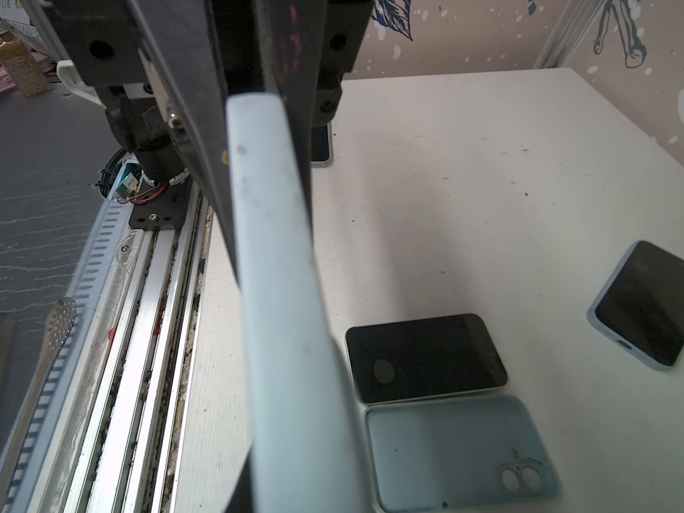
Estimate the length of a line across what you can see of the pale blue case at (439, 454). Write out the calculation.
Real size ≈ 14.9 cm
Endpoints: (373, 463), (541, 442)
Size in pixels = √((541 - 373)² + (463 - 442)²) = 169 px
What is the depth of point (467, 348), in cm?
31.0
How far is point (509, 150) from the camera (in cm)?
49.2
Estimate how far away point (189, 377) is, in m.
0.31
